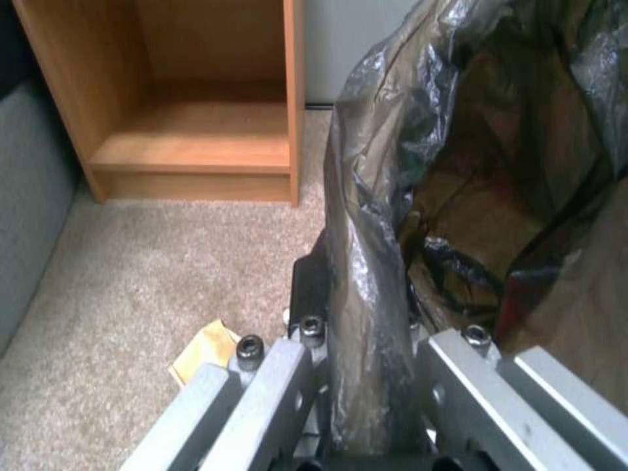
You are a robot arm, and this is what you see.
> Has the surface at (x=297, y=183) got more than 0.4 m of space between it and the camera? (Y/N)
Y
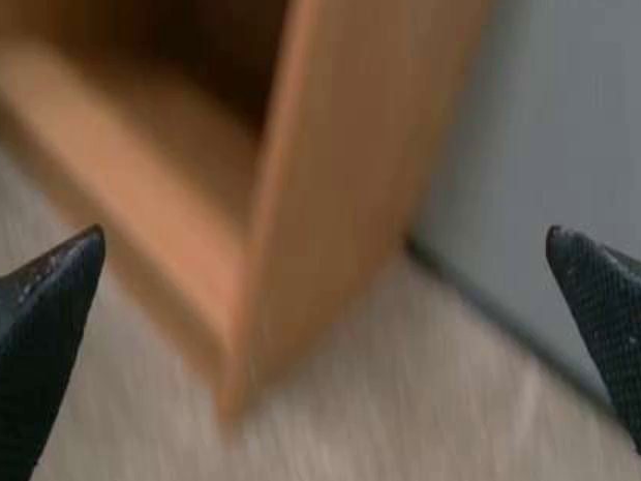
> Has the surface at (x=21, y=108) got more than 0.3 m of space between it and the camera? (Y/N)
Y
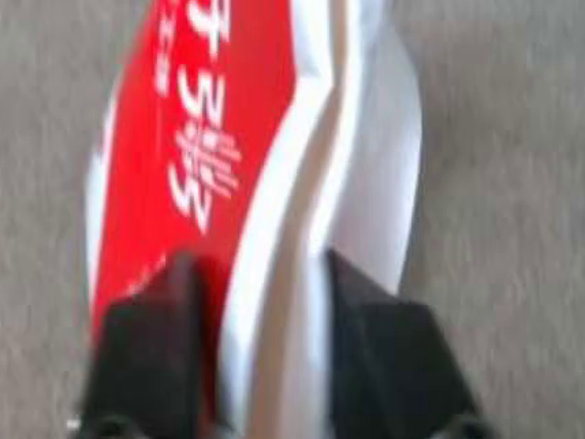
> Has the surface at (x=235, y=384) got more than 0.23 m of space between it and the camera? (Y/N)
N
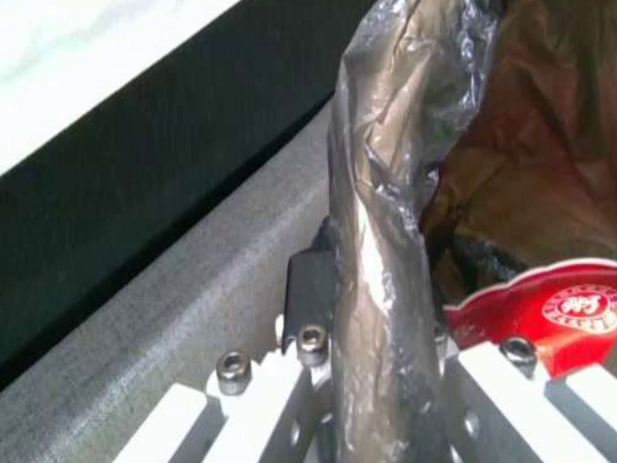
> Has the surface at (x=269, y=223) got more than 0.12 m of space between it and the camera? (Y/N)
Y
